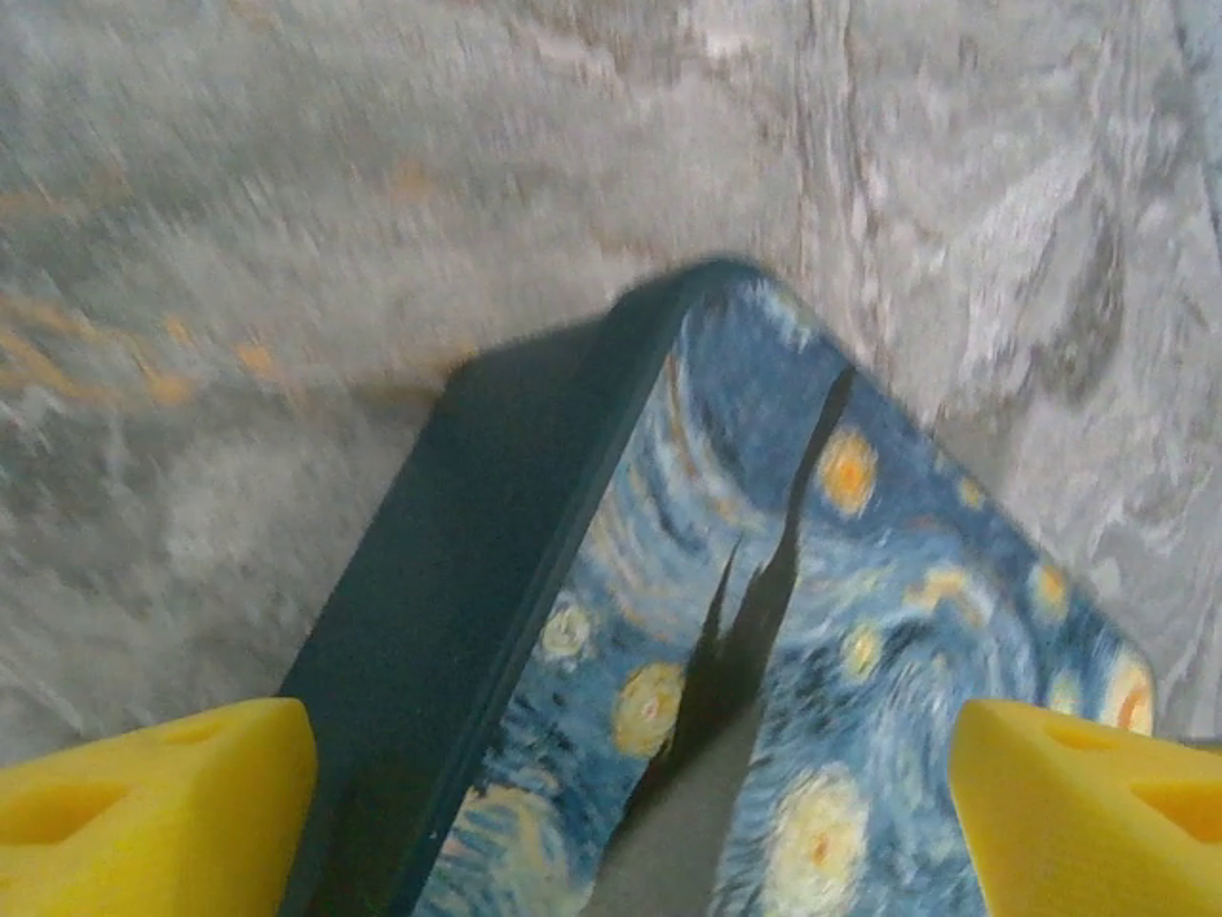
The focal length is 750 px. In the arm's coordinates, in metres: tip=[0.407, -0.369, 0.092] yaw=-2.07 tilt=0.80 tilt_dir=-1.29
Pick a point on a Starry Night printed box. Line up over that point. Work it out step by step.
Starry Night printed box: at (774, 597)
Going straight down, the gripper lands at: (630, 741)
Error right in the image ≈ 0.022 m
Error up in the image ≈ 0.016 m
Image right, in the arm's axes = (cos(yaw), sin(yaw)) = (cos(-2.07), sin(-2.07)) = (-0.479, -0.878)
Image up, in the arm's axes = (-sin(yaw), cos(yaw)) = (0.878, -0.479)
Move = error right · image right + error up · image up = 0.022 · (-0.479, -0.878) + 0.016 · (0.878, -0.479) = (0.004, -0.027) m
Goal = tip + move = (0.407, -0.369) + (0.004, -0.027) = (0.411, -0.396) m
Length of the move = √(0.004² + (-0.027)²) = 0.027 m
Already lined up (within 0.02 m)? 0.027 ≥ 0.02, so no
